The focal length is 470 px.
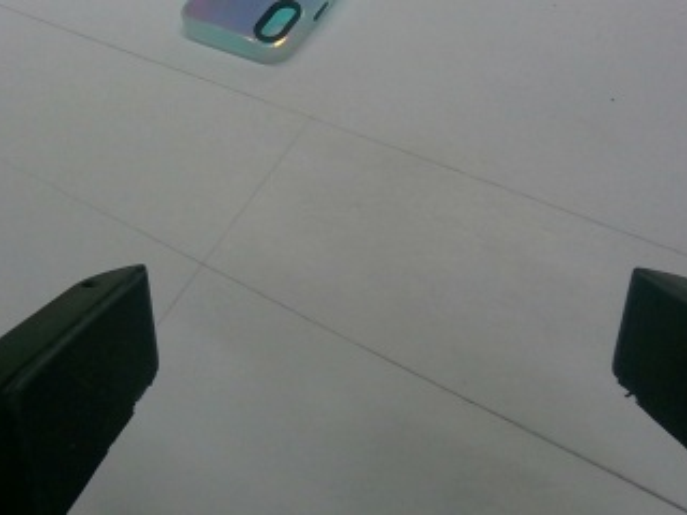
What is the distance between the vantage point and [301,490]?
0.160m

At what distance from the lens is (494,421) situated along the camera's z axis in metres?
0.165

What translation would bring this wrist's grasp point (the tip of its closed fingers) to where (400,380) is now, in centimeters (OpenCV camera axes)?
(1.3, 4.0, 6.2)

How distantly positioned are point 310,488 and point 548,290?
11.7 cm

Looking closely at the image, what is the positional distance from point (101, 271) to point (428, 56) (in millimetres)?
195

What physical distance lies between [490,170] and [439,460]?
126 millimetres

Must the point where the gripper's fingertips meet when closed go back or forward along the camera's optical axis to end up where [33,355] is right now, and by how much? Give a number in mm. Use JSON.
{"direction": "back", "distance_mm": 52}

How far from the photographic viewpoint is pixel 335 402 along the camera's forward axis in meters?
0.173

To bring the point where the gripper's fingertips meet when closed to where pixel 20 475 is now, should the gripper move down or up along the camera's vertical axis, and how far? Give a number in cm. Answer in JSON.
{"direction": "down", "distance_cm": 2.1}

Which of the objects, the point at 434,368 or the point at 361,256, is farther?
the point at 361,256

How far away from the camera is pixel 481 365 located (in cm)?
17.5

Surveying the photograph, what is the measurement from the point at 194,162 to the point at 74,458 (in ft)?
0.602

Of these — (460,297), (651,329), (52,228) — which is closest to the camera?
(651,329)

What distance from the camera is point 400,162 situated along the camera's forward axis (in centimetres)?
22.0

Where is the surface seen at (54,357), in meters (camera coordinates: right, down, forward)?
(-0.039, 0.013, 0.062)

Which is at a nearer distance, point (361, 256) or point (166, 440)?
point (166, 440)

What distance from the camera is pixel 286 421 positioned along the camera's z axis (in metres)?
0.171

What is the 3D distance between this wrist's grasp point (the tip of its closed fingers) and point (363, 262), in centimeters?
8.5

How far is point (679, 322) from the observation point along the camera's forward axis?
3.05 inches

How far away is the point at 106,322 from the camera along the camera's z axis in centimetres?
7.4

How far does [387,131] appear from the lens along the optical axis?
22.8 centimetres

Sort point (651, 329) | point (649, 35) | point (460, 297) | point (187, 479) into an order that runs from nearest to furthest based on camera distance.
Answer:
point (651, 329) < point (187, 479) < point (460, 297) < point (649, 35)

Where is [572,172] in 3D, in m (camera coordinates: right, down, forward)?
(0.103, -0.038, 0.209)

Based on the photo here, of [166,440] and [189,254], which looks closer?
[166,440]

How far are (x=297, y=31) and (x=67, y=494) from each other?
25.3cm

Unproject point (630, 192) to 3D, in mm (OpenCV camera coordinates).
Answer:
(125, -29, 203)

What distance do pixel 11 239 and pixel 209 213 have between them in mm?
95
